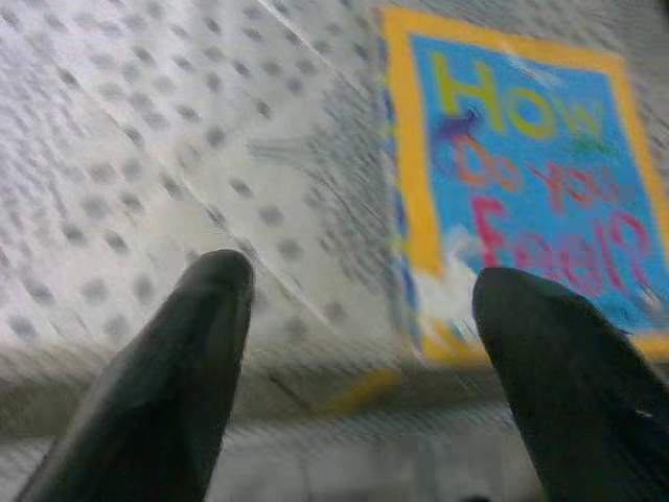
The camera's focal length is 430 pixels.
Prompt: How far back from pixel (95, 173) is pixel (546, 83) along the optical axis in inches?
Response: ~2.7 inches

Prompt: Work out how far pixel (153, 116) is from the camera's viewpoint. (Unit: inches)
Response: ~6.4 inches

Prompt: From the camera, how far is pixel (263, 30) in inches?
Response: ~7.4 inches

